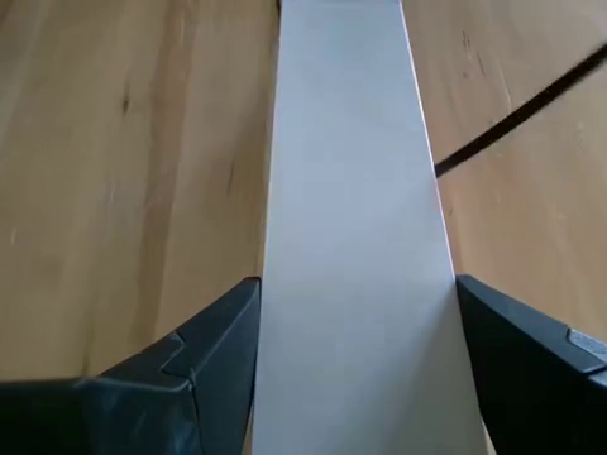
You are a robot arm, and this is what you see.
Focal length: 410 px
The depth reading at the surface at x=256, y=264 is 17.9 cm.
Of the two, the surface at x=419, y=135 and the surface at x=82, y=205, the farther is the surface at x=82, y=205.
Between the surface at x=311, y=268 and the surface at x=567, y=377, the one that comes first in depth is the surface at x=567, y=377.
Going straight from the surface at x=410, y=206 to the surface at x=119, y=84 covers 18.3 cm.
